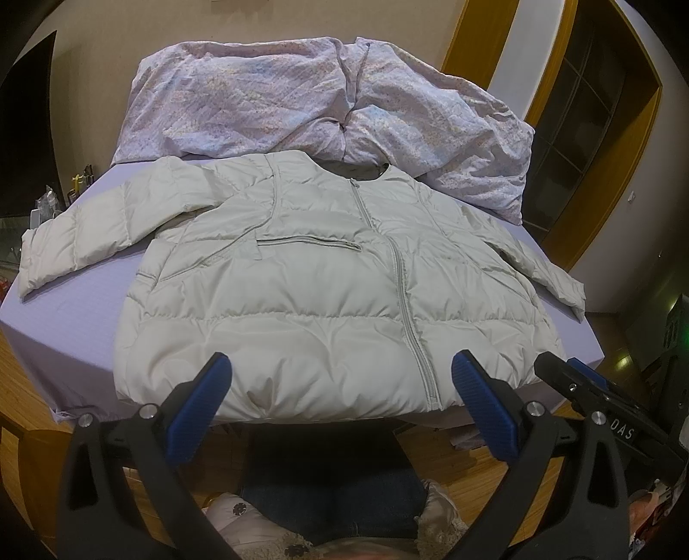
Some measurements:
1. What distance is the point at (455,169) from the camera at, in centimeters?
61.0
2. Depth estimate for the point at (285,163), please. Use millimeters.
474
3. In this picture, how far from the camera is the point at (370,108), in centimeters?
53.5
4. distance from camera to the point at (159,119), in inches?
16.3
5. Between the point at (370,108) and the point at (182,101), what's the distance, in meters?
0.446
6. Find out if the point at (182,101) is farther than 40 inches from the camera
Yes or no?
No
